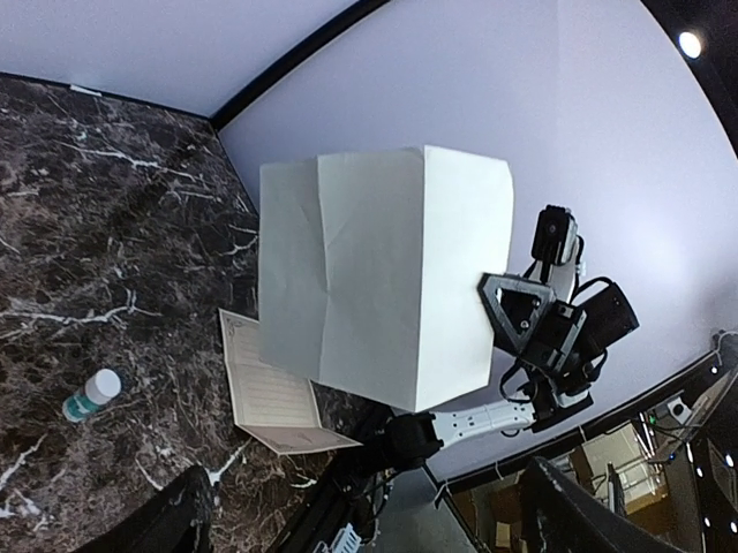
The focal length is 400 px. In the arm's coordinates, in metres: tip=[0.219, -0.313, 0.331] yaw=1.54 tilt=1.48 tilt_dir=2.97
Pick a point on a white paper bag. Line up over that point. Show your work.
White paper bag: at (369, 277)
Where the gripper would land: (43, 540)
Error right in the picture ≈ 0.051 m
Error up in the picture ≈ 0.189 m
Picture right, in the arm's axes = (cos(yaw), sin(yaw)) = (cos(1.54), sin(1.54)) = (0.031, 1.000)
Picture up, in the arm's axes = (-sin(yaw), cos(yaw)) = (-1.000, 0.031)
Move = error right × picture right + error up × picture up = 0.051 × (0.031, 1.000) + 0.189 × (-1.000, 0.031) = (-0.187, 0.057) m
Goal = tip + move = (0.219, -0.313) + (-0.187, 0.057) = (0.032, -0.256) m
Distance to move = √((-0.187)² + 0.057²) = 0.195 m
Lined up already (within 0.02 m)? 0.195 ≥ 0.02, so no
